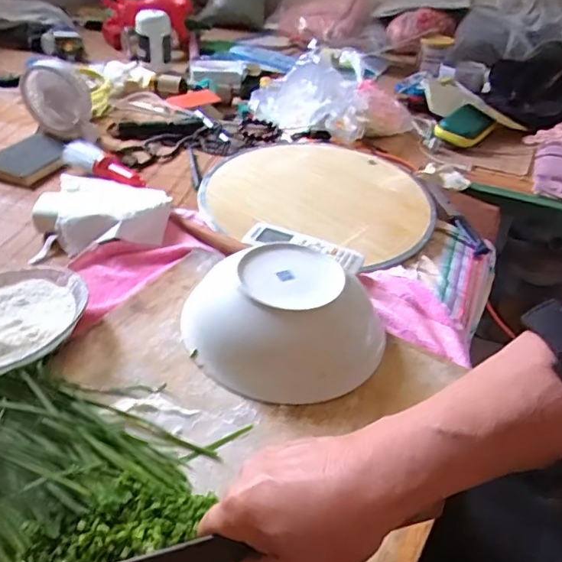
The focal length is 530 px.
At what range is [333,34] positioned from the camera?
1653 mm

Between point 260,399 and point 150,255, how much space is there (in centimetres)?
26.4

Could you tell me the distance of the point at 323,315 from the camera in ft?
1.622

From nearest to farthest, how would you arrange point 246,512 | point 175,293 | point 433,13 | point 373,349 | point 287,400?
point 246,512 → point 287,400 → point 373,349 → point 175,293 → point 433,13

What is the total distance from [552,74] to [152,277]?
1222 millimetres

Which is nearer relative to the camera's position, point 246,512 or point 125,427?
point 246,512

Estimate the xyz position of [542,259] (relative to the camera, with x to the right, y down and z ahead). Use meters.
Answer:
(0.628, -0.048, 1.277)

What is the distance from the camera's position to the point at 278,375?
18.86 inches

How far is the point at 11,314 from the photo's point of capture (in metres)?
0.537

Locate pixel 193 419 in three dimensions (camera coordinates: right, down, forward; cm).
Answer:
(-7.7, 12.3, 45.7)

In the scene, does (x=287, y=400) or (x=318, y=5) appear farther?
(x=318, y=5)

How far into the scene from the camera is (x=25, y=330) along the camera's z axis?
50.6 cm

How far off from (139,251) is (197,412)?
26.8cm

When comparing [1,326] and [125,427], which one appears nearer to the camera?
[125,427]

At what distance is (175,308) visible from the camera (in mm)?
562

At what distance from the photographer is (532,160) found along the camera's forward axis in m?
1.130

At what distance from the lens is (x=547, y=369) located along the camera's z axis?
0.256 meters

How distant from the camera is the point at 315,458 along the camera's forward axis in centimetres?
27.5

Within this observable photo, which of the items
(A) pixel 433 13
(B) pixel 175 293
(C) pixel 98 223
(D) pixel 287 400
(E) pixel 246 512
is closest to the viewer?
(E) pixel 246 512

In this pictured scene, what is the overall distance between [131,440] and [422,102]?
3.640ft

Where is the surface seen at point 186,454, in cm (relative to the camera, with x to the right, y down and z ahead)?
(-8.0, 14.6, 43.0)

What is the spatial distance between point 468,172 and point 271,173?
1.516 ft

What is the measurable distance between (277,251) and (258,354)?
11.7 centimetres
